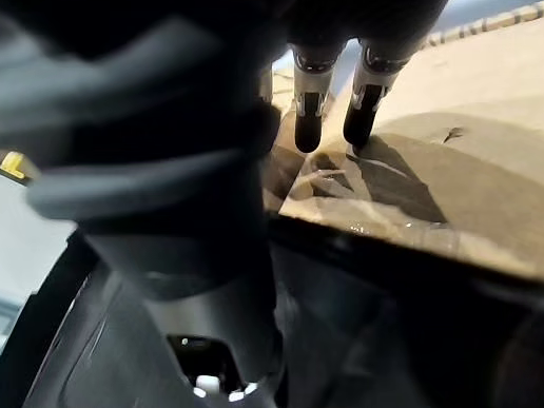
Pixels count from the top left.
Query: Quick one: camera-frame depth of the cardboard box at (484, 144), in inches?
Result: The cardboard box at (484, 144) sits about 3.7 in away.
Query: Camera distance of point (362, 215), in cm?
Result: That's 11.5 cm.
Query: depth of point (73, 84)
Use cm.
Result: Its depth is about 5.2 cm.
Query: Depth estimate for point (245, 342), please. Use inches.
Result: Approximately 2.7 in.
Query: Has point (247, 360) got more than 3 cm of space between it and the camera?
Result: Yes.
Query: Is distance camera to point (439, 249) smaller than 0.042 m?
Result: No.
